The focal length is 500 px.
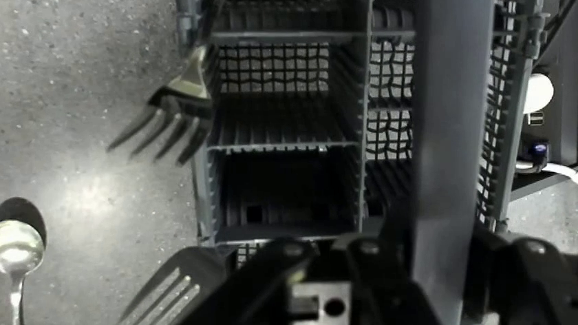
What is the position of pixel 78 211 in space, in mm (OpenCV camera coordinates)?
(-162, 38, 404)

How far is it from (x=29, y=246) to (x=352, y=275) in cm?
34.7

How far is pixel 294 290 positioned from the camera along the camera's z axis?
113mm

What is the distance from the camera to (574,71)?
49.9cm

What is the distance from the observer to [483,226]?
14.8 centimetres

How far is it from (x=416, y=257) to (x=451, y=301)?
1.8 centimetres

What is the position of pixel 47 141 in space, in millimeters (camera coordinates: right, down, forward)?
(-174, -15, 379)

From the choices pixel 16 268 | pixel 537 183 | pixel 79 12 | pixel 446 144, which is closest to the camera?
pixel 446 144

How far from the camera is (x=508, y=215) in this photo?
55.5cm

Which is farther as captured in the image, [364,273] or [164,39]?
[164,39]

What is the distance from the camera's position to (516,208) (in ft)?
1.82

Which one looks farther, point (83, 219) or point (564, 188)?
point (564, 188)

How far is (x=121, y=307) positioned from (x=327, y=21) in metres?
0.31

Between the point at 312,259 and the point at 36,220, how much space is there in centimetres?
34.1

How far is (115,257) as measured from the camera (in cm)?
42.7

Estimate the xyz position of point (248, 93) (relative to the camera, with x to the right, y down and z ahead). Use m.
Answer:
(-0.030, -0.051, 0.379)

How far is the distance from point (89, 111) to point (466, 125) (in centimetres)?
31.2

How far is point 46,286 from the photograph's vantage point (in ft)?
1.38

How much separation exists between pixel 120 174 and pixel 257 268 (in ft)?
1.03

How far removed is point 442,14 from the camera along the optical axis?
12.6 centimetres

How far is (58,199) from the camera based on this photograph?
39.6cm

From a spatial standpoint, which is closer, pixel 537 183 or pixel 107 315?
pixel 107 315

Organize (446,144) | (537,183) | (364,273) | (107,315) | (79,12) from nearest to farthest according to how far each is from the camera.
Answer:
(364,273)
(446,144)
(79,12)
(107,315)
(537,183)
